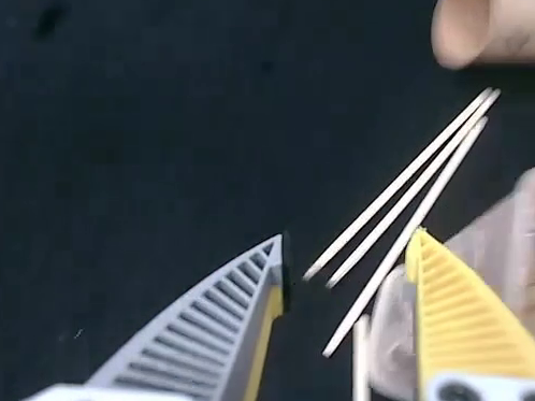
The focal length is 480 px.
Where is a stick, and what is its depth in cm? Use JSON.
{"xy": [395, 251], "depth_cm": 29.3}
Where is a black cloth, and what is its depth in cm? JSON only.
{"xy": [214, 77], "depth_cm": 31.9}
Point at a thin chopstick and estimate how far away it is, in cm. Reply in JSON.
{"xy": [450, 147], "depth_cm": 32.5}
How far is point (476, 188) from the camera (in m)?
0.316
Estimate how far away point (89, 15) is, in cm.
32.1
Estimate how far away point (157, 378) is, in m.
0.080
